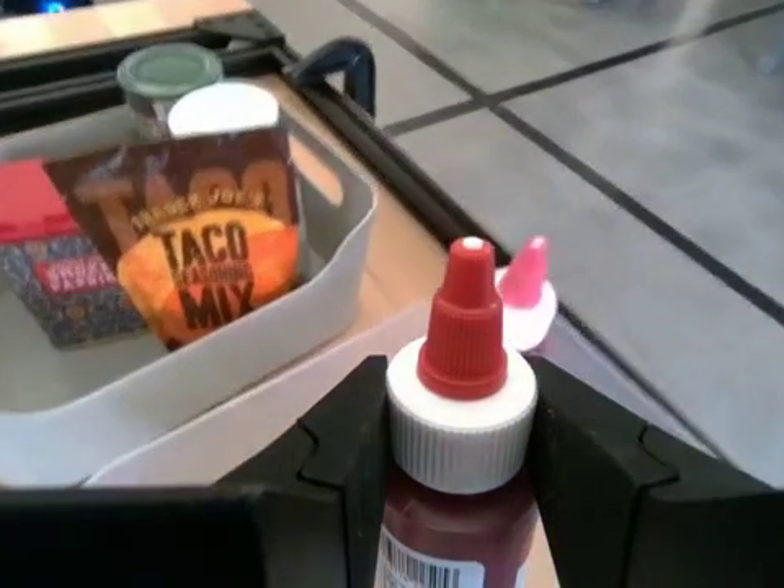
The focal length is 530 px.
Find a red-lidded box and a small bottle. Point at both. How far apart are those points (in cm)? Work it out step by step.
Red-lidded box: at (54, 268), depth ≈ 22.6 cm
Small bottle: at (461, 515), depth ≈ 8.9 cm
Difference across the image ≈ 16.8 cm
Depth difference = 22.6 − 8.9 = 13.7 cm
Straight-line distance = √(difference across the image² + depth difference²) = √(16.8² + 13.7²) = 21.7 cm
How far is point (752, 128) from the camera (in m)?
2.140
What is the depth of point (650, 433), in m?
0.071
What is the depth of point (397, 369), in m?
0.093
